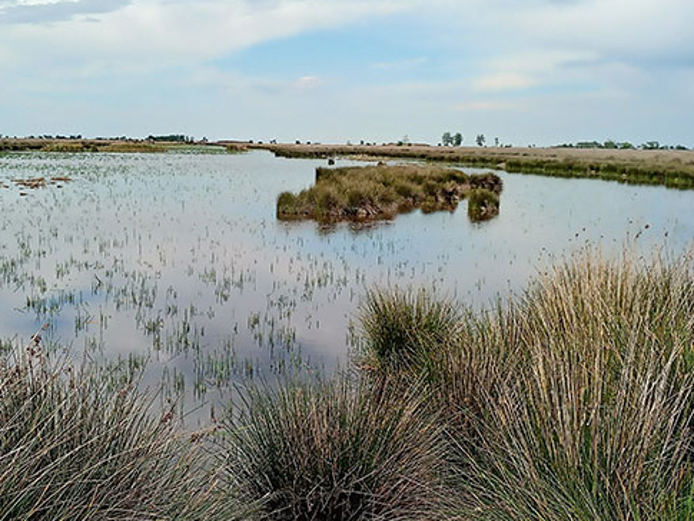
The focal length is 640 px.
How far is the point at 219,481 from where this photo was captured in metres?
4.17

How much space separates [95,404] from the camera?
3.68m

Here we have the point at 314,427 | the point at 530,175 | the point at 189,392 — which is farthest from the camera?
the point at 530,175

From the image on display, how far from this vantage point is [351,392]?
5.26 meters

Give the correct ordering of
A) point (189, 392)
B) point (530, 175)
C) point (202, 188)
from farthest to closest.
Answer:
point (530, 175)
point (202, 188)
point (189, 392)

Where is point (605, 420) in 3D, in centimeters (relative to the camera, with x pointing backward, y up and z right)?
(-387, -93, 150)

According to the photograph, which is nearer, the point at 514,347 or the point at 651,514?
the point at 651,514

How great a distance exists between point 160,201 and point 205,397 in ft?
70.7

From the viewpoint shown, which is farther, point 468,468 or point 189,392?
point 189,392

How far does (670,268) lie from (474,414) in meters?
3.19

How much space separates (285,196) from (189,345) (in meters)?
15.9

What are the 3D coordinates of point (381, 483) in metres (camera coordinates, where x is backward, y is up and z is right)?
(-4.55, -1.55, 0.23)

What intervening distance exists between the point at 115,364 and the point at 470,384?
14.7 feet

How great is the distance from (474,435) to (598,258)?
2977mm

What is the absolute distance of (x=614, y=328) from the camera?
547 cm

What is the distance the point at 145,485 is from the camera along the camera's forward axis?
330 centimetres

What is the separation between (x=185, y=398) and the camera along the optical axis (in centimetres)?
718

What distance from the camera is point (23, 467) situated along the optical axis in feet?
9.30

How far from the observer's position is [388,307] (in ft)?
27.1

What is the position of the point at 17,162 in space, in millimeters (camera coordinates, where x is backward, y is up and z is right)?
(-55960, 8776, -29496)

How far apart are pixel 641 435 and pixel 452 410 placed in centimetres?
212

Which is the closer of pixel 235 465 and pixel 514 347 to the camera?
pixel 235 465

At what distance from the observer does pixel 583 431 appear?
3.82 m
